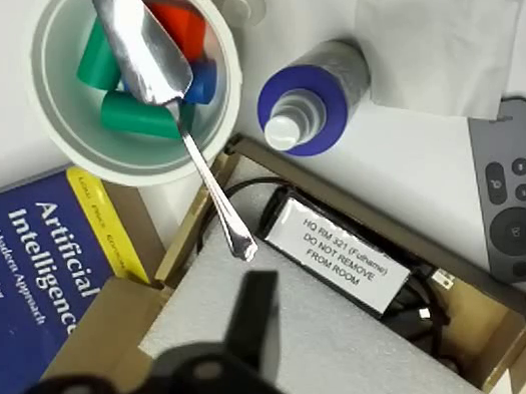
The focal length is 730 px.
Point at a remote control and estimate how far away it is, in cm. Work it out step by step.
Pixel: (513, 190)
Edges: (499, 104), (522, 280)
Span in the image = √((522 - 499)² + (280 - 104)²) = 177 px
Real span ≈ 13.5 cm
Distance from the camera = focal length × real span / span in the image = 730 × 13.5 / 177 = 55.7 cm
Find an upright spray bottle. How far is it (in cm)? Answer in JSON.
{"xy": [323, 96], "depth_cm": 39.7}
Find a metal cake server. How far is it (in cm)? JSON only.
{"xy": [145, 56], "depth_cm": 48.5}
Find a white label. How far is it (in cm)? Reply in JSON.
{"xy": [338, 256], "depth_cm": 53.7}
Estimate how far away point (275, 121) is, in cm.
35.5
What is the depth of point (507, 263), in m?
0.554
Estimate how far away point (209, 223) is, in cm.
55.9
